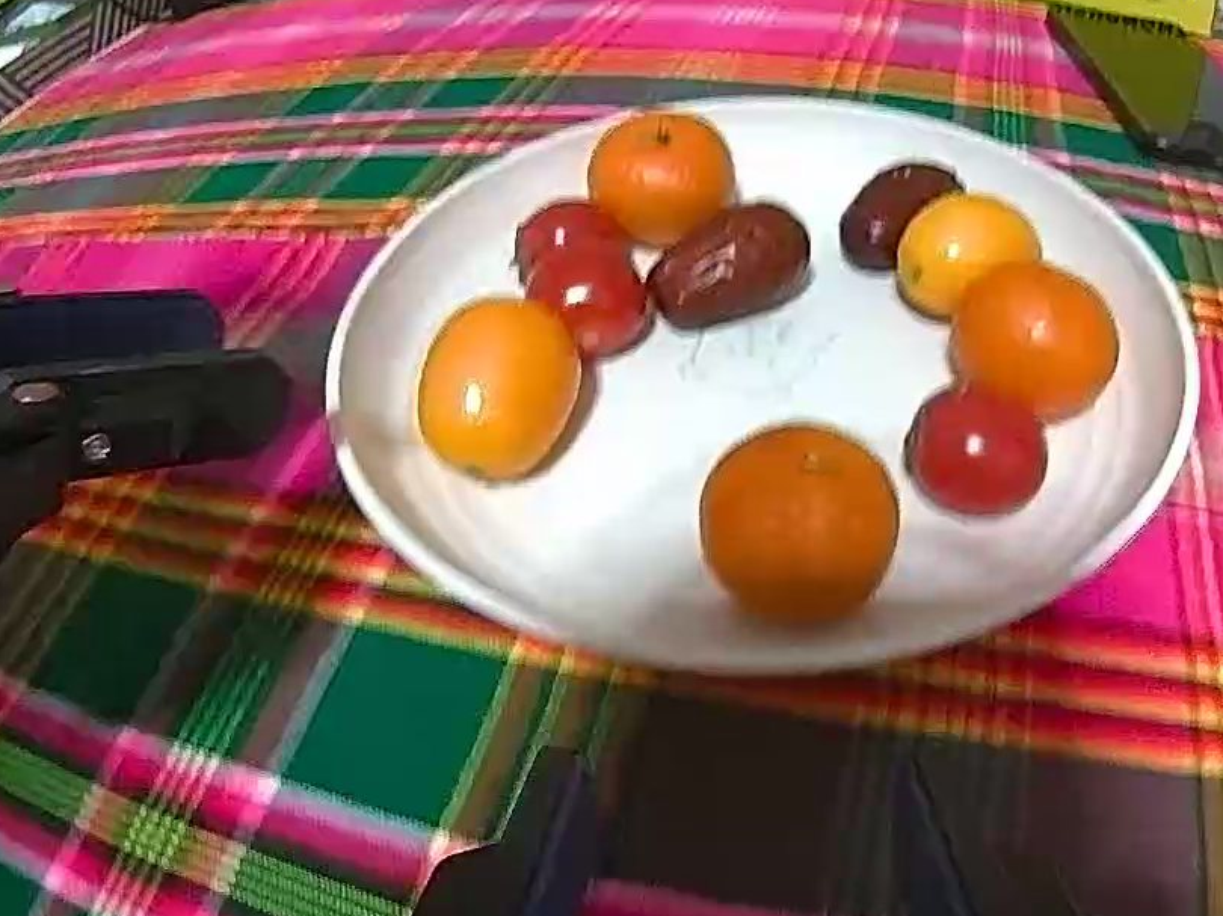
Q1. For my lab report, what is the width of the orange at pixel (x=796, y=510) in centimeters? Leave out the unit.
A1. 3.4

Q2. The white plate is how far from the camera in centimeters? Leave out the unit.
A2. 18.3

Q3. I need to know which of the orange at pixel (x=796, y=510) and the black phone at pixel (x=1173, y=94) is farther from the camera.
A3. black phone

